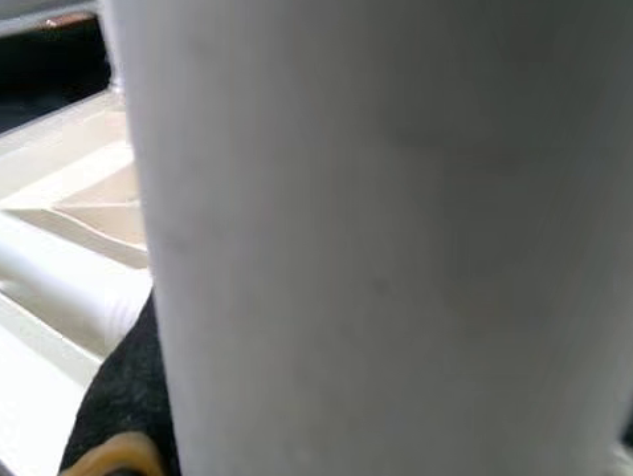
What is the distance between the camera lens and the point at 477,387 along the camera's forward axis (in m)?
0.05

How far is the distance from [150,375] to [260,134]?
0.04 metres

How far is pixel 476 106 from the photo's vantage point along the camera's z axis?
0.135ft

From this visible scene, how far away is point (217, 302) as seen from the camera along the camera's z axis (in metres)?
0.05

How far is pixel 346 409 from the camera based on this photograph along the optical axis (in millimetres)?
54

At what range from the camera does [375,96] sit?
4.1cm

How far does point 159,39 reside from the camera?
0.150 ft

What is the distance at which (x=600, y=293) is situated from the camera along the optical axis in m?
0.05

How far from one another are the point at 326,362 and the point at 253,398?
0.01m

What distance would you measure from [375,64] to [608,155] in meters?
0.02

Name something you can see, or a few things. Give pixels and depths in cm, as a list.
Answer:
- white table leg [407,212]: 4.5 cm

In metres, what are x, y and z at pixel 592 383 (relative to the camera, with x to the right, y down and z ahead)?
(0.028, 0.015, 0.058)

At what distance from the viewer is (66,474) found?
6.0 centimetres

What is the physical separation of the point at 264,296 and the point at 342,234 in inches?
0.41

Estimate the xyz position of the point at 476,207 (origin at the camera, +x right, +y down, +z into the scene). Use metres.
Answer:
(0.013, -0.003, 0.044)
